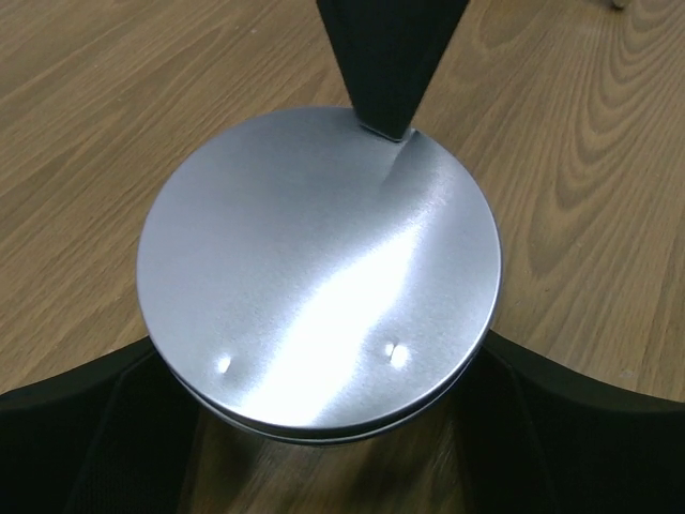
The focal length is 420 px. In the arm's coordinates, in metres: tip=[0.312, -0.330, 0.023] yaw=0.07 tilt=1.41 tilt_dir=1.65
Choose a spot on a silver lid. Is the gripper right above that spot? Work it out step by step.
Silver lid: at (319, 256)
Where the gripper would land: (327, 314)
Gap right in the image ≈ 0.003 m
Gap up in the image ≈ -0.012 m, after correcting for the viewing angle (in raw pixels, the point is above the landing spot)
Image right, in the arm's axes = (cos(yaw), sin(yaw)) = (cos(0.07), sin(0.07)) = (0.998, 0.070)
Image up, in the arm's axes = (-sin(yaw), cos(yaw)) = (-0.070, 0.998)
Move = gap right × image right + gap up × image up = 0.003 × (0.998, 0.070) + (-0.012) × (-0.070, 0.998) = (0.004, -0.012) m
New position = tip + move = (0.312, -0.330) + (0.004, -0.012) = (0.316, -0.342) m
Length of the move = √(0.004² + (-0.012)²) = 0.013 m
Lined up (within 0.02 m)? 0.013 < 0.02, so yes
